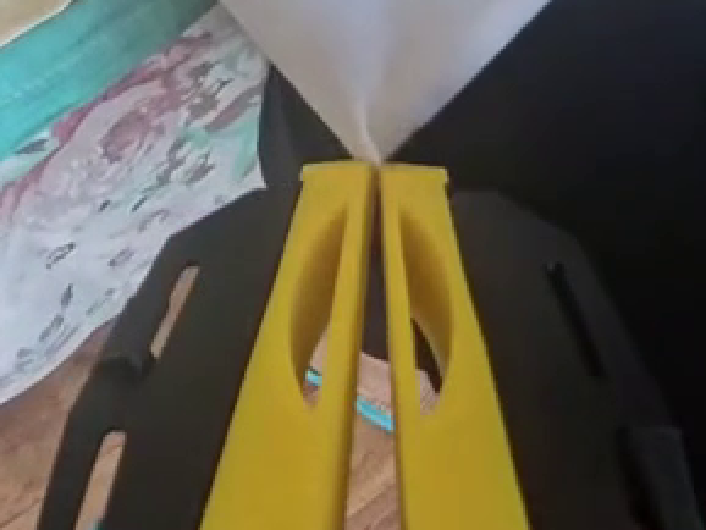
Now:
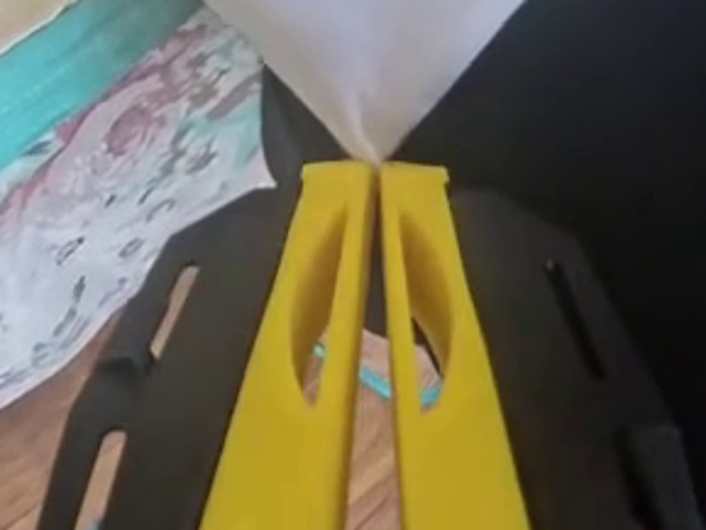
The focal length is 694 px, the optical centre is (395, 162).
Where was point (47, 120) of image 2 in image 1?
[45, 116]
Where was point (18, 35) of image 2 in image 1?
[23, 26]
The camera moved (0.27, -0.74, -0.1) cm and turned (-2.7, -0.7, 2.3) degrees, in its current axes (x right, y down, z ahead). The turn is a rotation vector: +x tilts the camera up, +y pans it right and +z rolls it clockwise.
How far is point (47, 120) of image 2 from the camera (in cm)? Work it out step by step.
Match in image 1: (45, 116)
Lens distortion: too large to triangulate
Depth ~ 21.0 cm
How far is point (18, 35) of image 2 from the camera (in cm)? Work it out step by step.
Match in image 1: (23, 26)
Lens distortion: too large to triangulate
Depth ~ 19.5 cm
